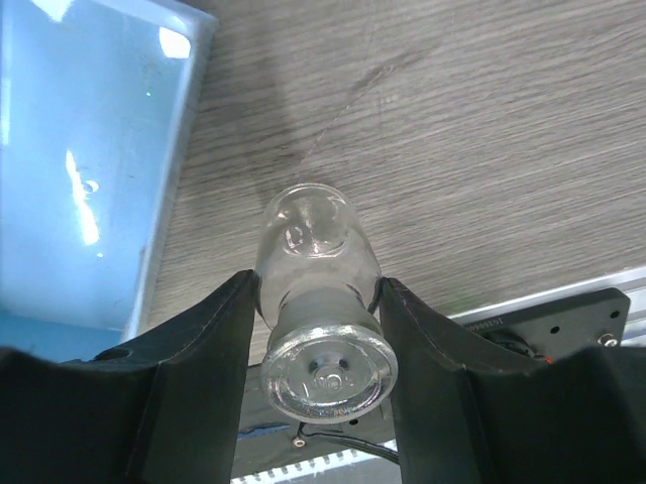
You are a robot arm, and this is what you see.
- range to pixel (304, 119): 6.9 in
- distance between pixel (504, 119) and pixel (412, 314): 5.0 in
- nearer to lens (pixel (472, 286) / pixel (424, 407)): Pixel (424, 407)
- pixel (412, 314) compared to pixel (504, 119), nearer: Pixel (412, 314)
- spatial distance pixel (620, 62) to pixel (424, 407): 7.4 in
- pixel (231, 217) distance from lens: 7.7 in
